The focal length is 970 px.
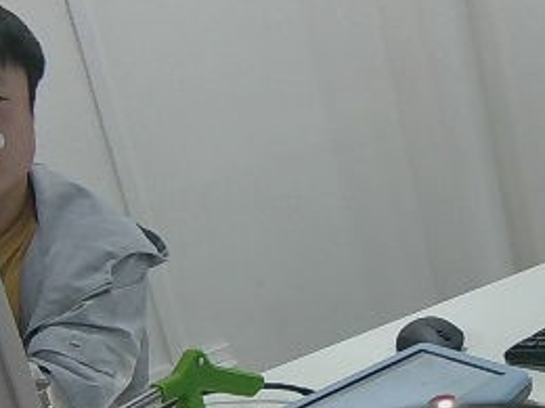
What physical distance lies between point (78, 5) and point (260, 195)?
655 mm

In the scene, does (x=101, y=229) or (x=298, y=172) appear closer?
(x=101, y=229)

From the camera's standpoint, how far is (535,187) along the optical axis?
96.92 inches

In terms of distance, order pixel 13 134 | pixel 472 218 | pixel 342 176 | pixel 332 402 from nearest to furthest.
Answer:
pixel 332 402
pixel 13 134
pixel 472 218
pixel 342 176

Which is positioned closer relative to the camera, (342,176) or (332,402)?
(332,402)

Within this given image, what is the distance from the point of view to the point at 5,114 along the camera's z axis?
1.28 meters

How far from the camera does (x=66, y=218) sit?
52.77 inches

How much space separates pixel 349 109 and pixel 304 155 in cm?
18.6

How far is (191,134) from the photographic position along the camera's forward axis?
2.59m

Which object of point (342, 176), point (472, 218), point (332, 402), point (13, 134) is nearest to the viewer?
point (332, 402)

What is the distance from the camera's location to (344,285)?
278.4 centimetres

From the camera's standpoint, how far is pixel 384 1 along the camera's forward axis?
2.73 metres

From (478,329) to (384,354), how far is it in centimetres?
13.2

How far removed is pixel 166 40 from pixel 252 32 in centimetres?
23.3

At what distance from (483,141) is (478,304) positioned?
4.059 feet

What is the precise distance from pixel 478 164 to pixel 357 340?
1288 mm

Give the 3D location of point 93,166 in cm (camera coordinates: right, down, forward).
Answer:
(-43.7, -9.0, 250.6)

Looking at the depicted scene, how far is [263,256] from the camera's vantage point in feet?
8.81

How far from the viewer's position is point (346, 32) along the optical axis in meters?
2.74

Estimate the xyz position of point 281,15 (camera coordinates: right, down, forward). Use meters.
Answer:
(0.029, -0.501, 2.667)

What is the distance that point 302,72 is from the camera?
106.28 inches

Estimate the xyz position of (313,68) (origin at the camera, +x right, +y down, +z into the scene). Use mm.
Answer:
(114, -371, 2709)
